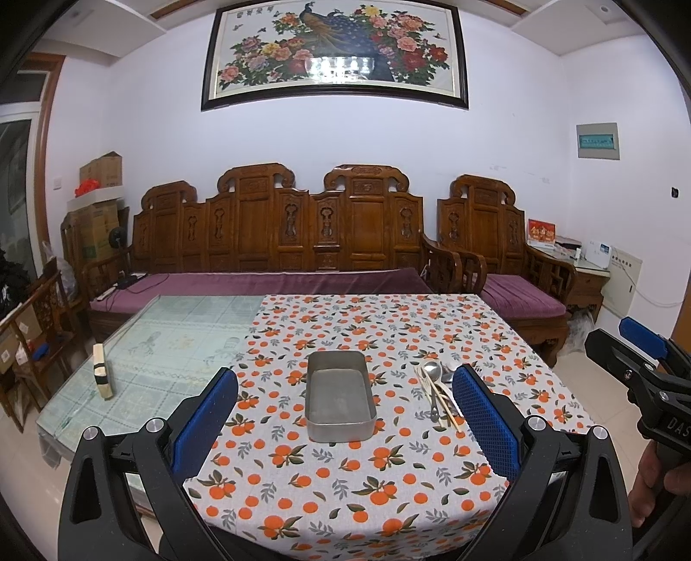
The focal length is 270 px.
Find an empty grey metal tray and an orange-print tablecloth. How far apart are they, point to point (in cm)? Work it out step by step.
Empty grey metal tray: at (339, 432), depth ≈ 39.8 cm
Orange-print tablecloth: at (346, 483), depth ≈ 33.2 cm
Gap in the image plane ≈ 6.4 cm
Depth gap = 39.8 − 33.2 = 6.6 cm
Distance = √(gap in the image plane² + depth gap²) = √(6.4² + 6.6²) = 9.2 cm
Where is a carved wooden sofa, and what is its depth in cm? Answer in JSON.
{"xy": [281, 241], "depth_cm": 157.8}
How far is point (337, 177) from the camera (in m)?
1.51
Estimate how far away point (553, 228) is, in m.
1.50
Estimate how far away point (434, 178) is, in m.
1.53
